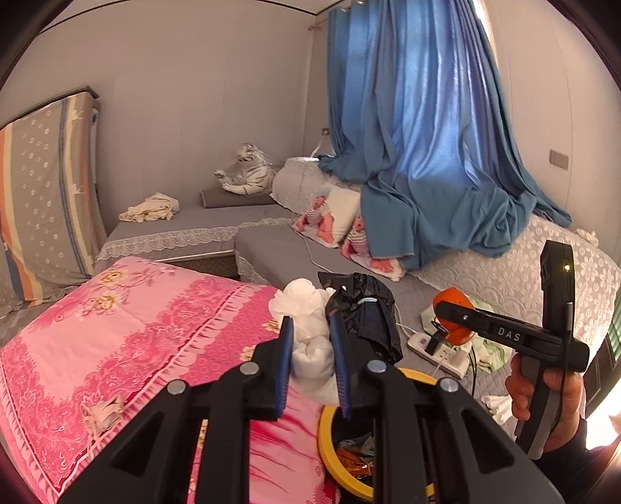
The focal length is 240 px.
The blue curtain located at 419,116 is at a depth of 112 cm.
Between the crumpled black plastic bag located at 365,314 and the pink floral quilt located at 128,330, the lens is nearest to the crumpled black plastic bag.
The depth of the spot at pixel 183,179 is 201 cm.
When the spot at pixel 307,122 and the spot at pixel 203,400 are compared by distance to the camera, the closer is the spot at pixel 203,400.
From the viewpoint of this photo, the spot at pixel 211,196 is 203 cm away.
